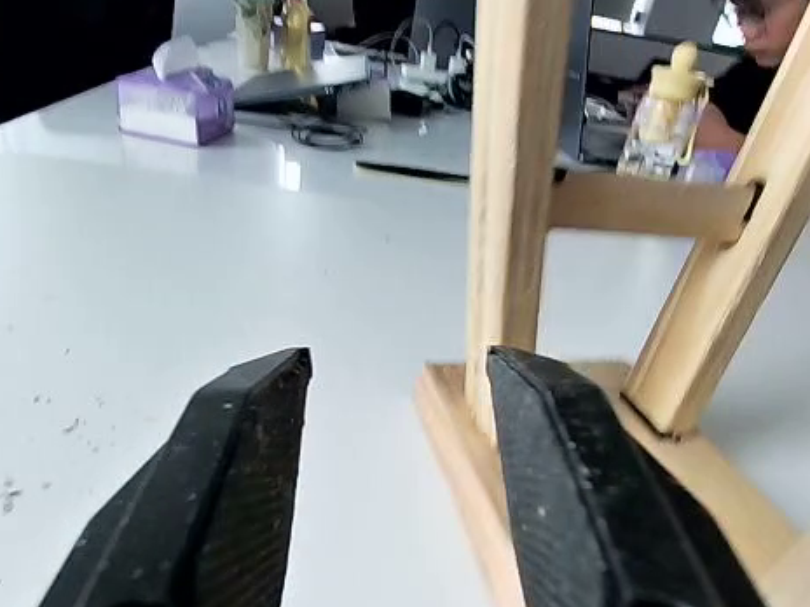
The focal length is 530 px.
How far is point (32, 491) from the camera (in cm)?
20.6
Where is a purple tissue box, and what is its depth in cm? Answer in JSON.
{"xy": [185, 109], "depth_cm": 60.1}
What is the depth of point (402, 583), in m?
0.200
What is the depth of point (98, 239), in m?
0.384
